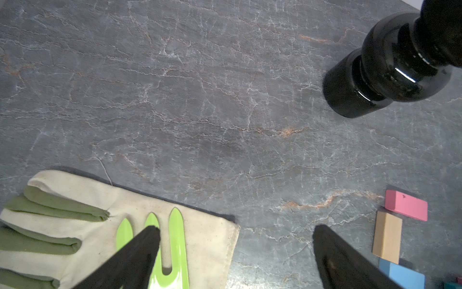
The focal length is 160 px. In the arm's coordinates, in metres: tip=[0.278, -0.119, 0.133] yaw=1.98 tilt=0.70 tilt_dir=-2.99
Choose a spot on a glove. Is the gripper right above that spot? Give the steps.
Glove: at (65, 219)
Going straight down, the gripper lands at: (213, 203)
Offset right in the image: about -0.158 m
Offset up in the image: about -0.009 m
Image right, in the arm's axes = (cos(yaw), sin(yaw)) = (cos(1.98), sin(1.98)) = (-0.398, 0.917)
Image up, in the arm's axes = (-sin(yaw), cos(yaw)) = (-0.917, -0.398)
Move = offset right * image right + offset up * image up = -0.158 * (-0.398, 0.917) + (-0.009) * (-0.917, -0.398) = (0.071, -0.141) m
Goal = tip + move = (0.278, -0.119) + (0.071, -0.141) = (0.349, -0.260) m
Length of the move = sqrt(0.071^2 + (-0.141)^2) = 0.158 m
Lined up (within 0.02 m)? 0.158 >= 0.02, so no
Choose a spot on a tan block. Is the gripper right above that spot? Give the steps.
Tan block: at (388, 224)
Going straight down, the gripper lands at: (213, 203)
Offset right in the image: about 0.250 m
Offset up in the image: about -0.032 m
Image right, in the arm's axes = (cos(yaw), sin(yaw)) = (cos(1.98), sin(1.98)) = (-0.398, 0.917)
Image up, in the arm's axes = (-sin(yaw), cos(yaw)) = (-0.917, -0.398)
Move = offset right * image right + offset up * image up = 0.250 * (-0.398, 0.917) + (-0.032) * (-0.917, -0.398) = (-0.070, 0.242) m
Goal = tip + move = (0.278, -0.119) + (-0.070, 0.242) = (0.208, 0.123) m
Length of the move = sqrt((-0.070)^2 + 0.242^2) = 0.252 m
Lined up (within 0.02 m)? 0.252 >= 0.02, so no
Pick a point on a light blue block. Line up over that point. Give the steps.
Light blue block: at (409, 279)
Going straight down, the gripper lands at: (213, 203)
Offset right in the image: about 0.271 m
Offset up in the image: about -0.100 m
Image right, in the arm's axes = (cos(yaw), sin(yaw)) = (cos(1.98), sin(1.98)) = (-0.398, 0.917)
Image up, in the arm's axes = (-sin(yaw), cos(yaw)) = (-0.917, -0.398)
Move = offset right * image right + offset up * image up = 0.271 * (-0.398, 0.917) + (-0.100) * (-0.917, -0.398) = (-0.016, 0.288) m
Goal = tip + move = (0.278, -0.119) + (-0.016, 0.288) = (0.262, 0.169) m
Length of the move = sqrt((-0.016)^2 + 0.288^2) = 0.288 m
Lined up before the move (within 0.02 m)? 0.288 >= 0.02, so no
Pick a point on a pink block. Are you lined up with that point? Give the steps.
Pink block: at (401, 203)
Going straight down, the gripper lands at: (213, 203)
Offset right in the image: about 0.280 m
Offset up in the image: about -0.006 m
Image right, in the arm's axes = (cos(yaw), sin(yaw)) = (cos(1.98), sin(1.98)) = (-0.398, 0.917)
Image up, in the arm's axes = (-sin(yaw), cos(yaw)) = (-0.917, -0.398)
Move = offset right * image right + offset up * image up = 0.280 * (-0.398, 0.917) + (-0.006) * (-0.917, -0.398) = (-0.106, 0.259) m
Goal = tip + move = (0.278, -0.119) + (-0.106, 0.259) = (0.172, 0.140) m
Length of the move = sqrt((-0.106)^2 + 0.259^2) = 0.280 m
Lined up (within 0.02 m)? 0.280 >= 0.02, so no
